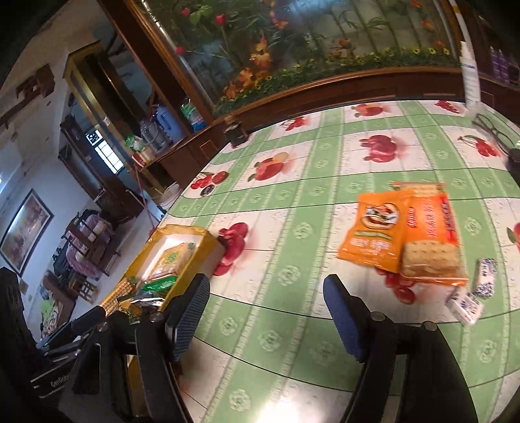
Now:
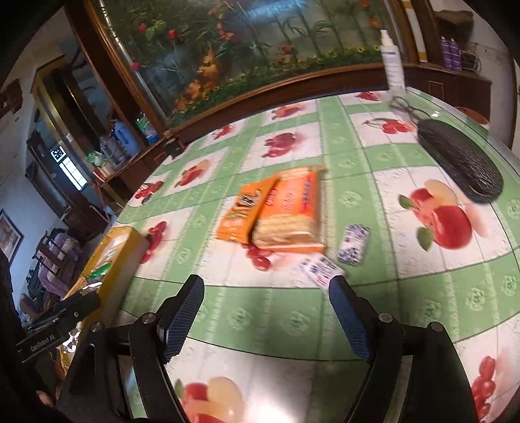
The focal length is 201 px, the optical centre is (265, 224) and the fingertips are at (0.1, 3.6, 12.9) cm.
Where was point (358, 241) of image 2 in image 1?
[492, 275]
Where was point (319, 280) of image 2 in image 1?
[467, 316]
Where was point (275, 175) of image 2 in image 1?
[399, 187]
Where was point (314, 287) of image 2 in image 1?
[455, 321]
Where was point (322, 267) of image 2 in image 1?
[469, 303]
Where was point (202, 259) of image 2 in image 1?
[321, 284]
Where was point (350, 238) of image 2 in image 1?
[486, 273]
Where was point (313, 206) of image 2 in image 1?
[456, 234]
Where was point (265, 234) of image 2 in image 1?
[416, 262]
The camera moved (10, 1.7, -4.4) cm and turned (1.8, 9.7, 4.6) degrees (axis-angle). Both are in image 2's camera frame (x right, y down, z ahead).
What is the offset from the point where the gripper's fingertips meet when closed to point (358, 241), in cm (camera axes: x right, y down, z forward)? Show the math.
In image 1: (492, 275)
Lens distortion: too large to triangulate
Depth ≈ 15.0 cm
Right of the camera ≈ 7.5 cm
Down from the camera ≈ 1.4 cm
From the fingertips = (right, down, depth) − fingertips = (7.5, 1.4, 15.0) − (0.1, 3.6, 12.9) = (7.4, -2.2, 2.1) cm
Would the fingertips close on that exact spot? no
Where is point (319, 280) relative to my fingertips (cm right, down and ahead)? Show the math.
In image 1: (467, 316)
Lens distortion: too large to triangulate
Depth ≈ 14.3 cm
Right of the camera ≈ 4.1 cm
Down from the camera ≈ 4.3 cm
From the fingertips = (right, down, depth) − fingertips = (4.1, 4.3, 14.3) − (0.1, 3.6, 12.9) = (4.0, 0.7, 1.4) cm
Would the fingertips close on that exact spot? maybe
